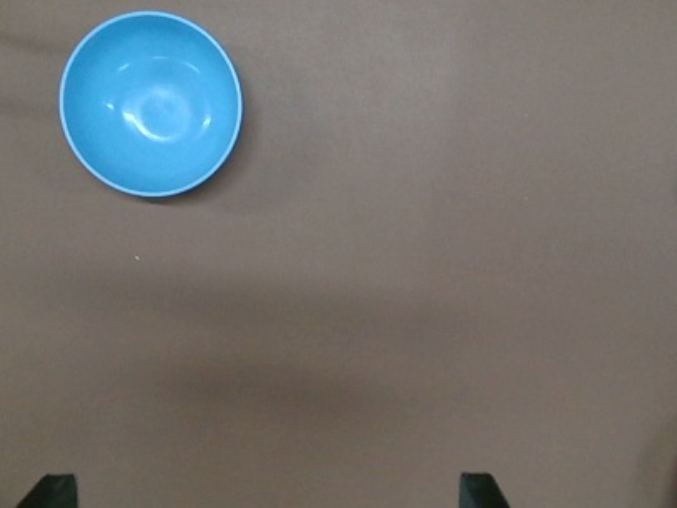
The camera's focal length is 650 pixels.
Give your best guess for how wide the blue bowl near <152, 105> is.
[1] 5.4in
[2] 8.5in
1
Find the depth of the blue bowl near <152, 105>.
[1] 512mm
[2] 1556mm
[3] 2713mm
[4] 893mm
1
